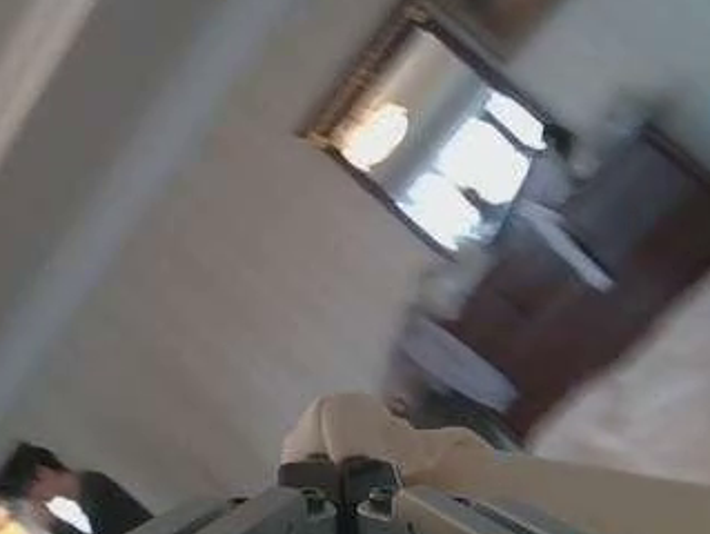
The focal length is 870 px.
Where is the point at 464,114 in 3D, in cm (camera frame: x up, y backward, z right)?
(61.4, -357.1, 43.6)

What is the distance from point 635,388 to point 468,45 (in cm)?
231.1

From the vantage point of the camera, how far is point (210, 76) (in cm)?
389.6

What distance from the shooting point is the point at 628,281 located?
10.026ft

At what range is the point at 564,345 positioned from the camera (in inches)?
124.64

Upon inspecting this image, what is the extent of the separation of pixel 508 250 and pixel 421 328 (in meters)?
0.44

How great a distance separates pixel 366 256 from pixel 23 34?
1685 mm

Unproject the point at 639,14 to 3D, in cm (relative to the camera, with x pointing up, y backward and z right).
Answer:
(94.3, -334.2, 106.0)

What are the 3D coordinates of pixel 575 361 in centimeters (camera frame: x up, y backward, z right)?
(-34.0, -316.5, 78.0)

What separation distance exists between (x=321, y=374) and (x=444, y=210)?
0.97 m

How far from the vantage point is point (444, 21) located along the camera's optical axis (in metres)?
3.55

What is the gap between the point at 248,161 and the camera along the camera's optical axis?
3935 mm

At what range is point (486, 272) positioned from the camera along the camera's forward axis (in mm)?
3232

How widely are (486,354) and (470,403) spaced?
0.19m

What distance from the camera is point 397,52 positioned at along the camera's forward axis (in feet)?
11.83

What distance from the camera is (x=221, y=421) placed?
13.966ft

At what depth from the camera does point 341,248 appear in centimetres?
388.3

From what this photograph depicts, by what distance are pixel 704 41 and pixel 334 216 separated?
5.257 feet
